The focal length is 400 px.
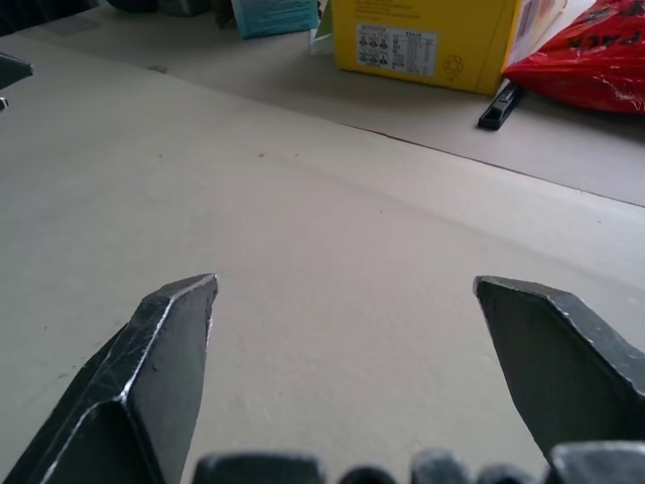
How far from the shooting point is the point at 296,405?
139 millimetres

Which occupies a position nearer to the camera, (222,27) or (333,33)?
(333,33)

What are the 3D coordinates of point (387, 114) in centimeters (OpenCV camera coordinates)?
(4.4, -8.6, 27.4)

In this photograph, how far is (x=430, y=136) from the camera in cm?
24.7

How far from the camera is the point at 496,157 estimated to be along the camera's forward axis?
0.735ft

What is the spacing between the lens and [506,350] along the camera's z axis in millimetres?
89

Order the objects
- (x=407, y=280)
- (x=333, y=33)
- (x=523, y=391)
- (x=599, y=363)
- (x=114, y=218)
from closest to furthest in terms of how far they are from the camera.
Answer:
(x=599, y=363), (x=523, y=391), (x=407, y=280), (x=114, y=218), (x=333, y=33)

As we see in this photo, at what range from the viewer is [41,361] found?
0.163m

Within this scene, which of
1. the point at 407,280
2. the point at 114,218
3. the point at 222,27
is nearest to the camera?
the point at 407,280

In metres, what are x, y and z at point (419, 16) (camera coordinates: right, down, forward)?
(0.064, -0.148, 0.262)

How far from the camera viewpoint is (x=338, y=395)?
138 mm

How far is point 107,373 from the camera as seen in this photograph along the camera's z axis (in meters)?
0.060

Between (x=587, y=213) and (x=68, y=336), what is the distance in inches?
9.58

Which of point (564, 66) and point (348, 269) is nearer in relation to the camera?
point (348, 269)

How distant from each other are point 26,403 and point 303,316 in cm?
11.1

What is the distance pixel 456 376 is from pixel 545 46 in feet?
0.757

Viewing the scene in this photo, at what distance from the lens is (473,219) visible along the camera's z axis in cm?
18.9

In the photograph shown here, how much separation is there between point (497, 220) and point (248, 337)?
0.126 meters

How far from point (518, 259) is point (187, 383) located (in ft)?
0.474

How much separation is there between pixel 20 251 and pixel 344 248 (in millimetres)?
174

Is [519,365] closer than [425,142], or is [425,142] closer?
[519,365]

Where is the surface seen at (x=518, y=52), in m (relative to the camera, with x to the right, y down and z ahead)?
(0.134, -0.128, 0.270)

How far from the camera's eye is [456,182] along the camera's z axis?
0.692ft
